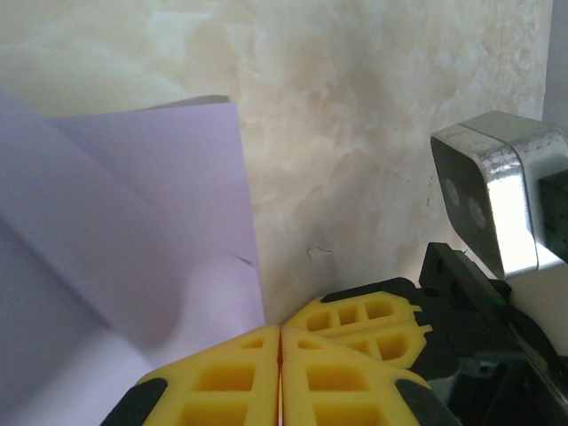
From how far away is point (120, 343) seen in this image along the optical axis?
102 millimetres

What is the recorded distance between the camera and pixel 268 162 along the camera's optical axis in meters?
0.133

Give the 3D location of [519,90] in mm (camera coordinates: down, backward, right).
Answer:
(-129, -353, 247)

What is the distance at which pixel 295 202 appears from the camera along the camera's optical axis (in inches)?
5.73

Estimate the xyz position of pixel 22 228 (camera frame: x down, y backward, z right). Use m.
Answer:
(0.003, -0.082, -0.061)

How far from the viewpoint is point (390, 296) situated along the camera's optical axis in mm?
139

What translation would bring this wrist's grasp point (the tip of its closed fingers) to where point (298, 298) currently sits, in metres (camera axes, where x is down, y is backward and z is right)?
(0.002, -0.060, 0.008)

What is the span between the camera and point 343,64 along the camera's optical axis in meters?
0.156

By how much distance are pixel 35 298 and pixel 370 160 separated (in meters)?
0.152

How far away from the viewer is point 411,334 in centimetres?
11.9

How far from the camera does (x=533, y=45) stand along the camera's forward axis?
14.60 inches

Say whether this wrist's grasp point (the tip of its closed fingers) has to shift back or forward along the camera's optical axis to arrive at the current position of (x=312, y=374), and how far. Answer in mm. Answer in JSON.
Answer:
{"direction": "back", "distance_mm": 23}

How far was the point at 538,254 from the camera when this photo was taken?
9.3cm

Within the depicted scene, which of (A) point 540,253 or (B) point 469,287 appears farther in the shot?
(B) point 469,287

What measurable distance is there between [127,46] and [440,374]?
0.128m

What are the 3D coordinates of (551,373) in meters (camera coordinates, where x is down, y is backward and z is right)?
(0.048, -0.105, 0.083)

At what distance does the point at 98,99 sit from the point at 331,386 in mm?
90

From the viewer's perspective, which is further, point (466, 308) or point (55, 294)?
point (466, 308)

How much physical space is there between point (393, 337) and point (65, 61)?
0.418 ft

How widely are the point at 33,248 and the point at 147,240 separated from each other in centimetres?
2.9

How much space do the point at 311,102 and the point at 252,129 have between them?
0.111 ft

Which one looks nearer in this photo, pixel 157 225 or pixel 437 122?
pixel 157 225

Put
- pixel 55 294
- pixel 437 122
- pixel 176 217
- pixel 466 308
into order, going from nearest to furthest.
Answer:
pixel 55 294 → pixel 176 217 → pixel 466 308 → pixel 437 122

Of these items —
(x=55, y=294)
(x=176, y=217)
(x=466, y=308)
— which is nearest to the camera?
(x=55, y=294)

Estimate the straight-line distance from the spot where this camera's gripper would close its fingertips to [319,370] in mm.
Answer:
24

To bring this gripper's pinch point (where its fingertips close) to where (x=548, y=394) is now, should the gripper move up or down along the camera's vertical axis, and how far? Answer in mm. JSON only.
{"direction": "down", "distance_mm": 18}

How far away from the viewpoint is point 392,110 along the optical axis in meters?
0.189
